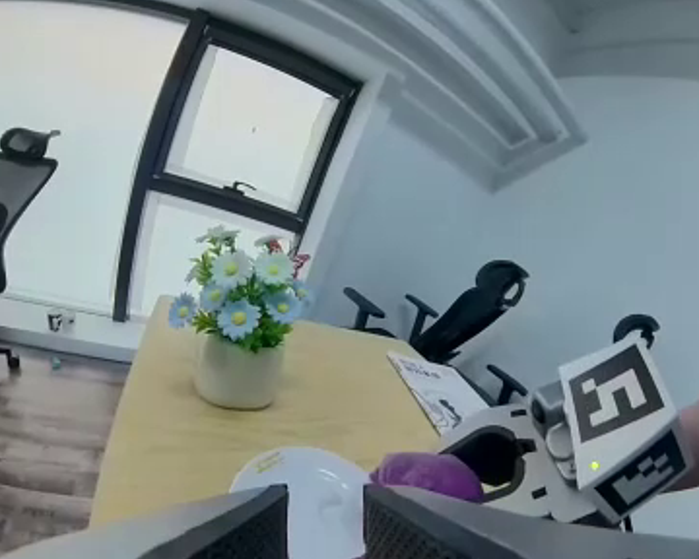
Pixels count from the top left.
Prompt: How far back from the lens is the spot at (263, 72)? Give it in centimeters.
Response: 144.1 cm

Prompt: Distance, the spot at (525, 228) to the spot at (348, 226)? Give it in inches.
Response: 41.5 in

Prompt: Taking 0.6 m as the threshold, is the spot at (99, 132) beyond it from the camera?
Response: yes

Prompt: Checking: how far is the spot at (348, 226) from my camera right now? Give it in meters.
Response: 1.583 m

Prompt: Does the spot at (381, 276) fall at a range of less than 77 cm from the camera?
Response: no

